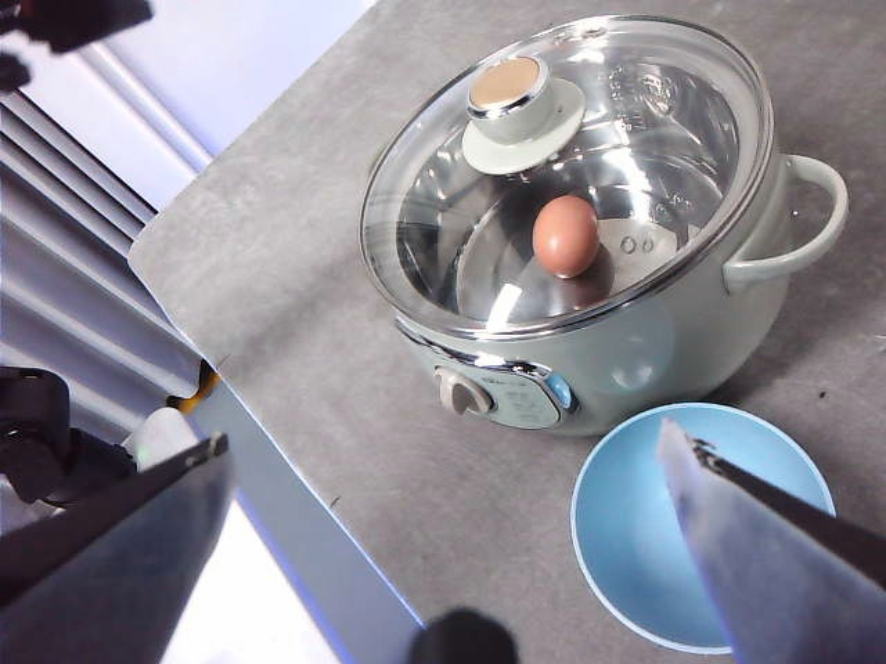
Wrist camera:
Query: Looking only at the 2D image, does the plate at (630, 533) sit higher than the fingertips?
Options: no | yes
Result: no
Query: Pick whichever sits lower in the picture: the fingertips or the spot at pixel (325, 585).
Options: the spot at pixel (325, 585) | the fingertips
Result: the spot at pixel (325, 585)
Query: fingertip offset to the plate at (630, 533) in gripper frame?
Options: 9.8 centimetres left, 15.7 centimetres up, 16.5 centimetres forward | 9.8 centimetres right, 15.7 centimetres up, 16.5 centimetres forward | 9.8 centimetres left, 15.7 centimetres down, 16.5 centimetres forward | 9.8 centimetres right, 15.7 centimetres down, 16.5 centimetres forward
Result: 9.8 centimetres right, 15.7 centimetres down, 16.5 centimetres forward
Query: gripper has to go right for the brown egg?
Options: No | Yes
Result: Yes
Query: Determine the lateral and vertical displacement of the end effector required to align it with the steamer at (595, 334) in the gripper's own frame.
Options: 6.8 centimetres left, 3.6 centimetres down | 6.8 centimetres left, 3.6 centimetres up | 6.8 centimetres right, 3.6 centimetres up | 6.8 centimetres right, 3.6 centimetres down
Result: 6.8 centimetres right, 3.6 centimetres down
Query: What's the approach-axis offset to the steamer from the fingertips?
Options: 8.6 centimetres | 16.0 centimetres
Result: 16.0 centimetres
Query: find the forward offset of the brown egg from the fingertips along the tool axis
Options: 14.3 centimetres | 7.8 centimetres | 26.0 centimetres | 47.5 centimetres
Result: 26.0 centimetres
